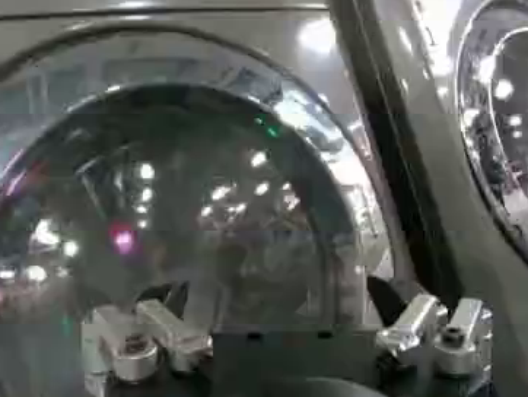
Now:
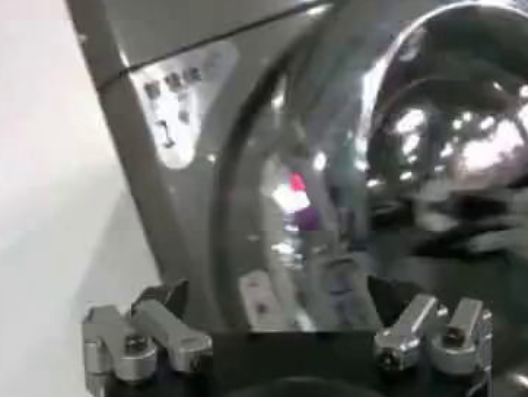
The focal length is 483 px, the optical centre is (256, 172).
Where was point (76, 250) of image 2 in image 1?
out of view
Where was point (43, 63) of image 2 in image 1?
out of view
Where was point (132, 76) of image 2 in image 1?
out of view
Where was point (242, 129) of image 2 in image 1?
out of view
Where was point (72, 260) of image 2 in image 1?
out of view
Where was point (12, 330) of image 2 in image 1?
out of view
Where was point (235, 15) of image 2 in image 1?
out of view
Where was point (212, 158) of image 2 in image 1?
out of view
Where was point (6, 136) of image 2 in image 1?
out of view
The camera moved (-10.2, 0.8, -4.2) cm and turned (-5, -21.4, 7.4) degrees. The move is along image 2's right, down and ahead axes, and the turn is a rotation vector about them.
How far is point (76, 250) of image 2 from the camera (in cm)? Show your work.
In image 1: out of view, so can't triangulate
Estimated depth ≈ 118.3 cm
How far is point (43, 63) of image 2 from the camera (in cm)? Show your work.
In image 1: out of view, so can't triangulate
Estimated depth ≈ 125.3 cm
